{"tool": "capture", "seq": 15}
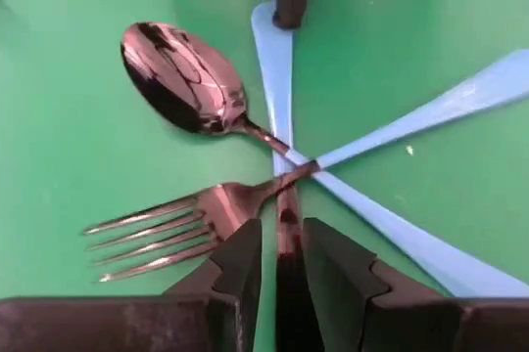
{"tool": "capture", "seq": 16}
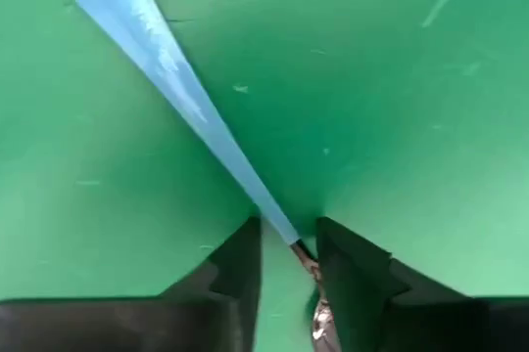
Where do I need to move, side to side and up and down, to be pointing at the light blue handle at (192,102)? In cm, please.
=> left by 2.7; up by 4.6
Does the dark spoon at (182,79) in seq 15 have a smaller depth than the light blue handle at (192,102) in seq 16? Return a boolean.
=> false
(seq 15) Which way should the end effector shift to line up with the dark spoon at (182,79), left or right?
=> left
